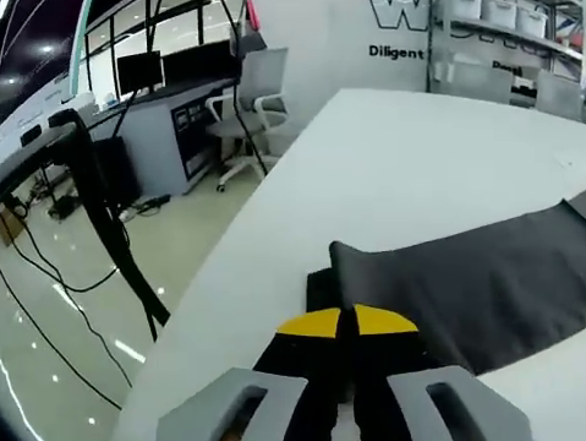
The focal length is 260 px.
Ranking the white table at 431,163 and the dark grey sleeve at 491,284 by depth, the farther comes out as the white table.
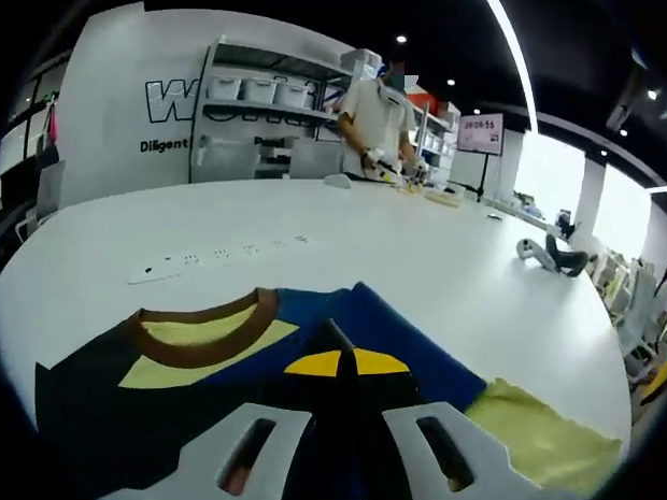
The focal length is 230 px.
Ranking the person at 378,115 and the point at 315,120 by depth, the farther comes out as the point at 315,120.
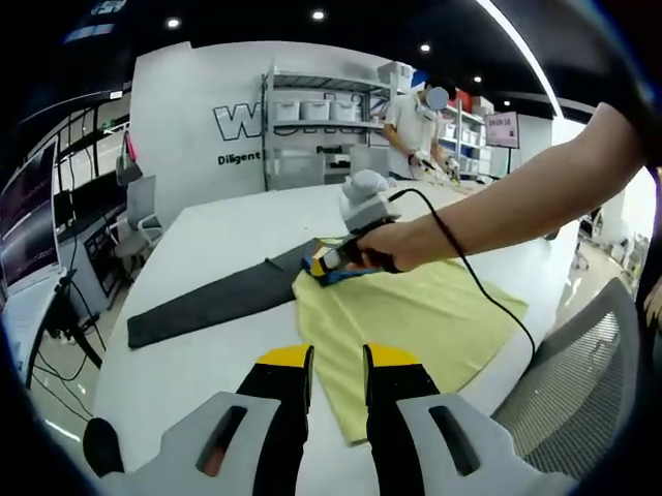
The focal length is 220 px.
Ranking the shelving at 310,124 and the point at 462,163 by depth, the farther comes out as the point at 462,163.
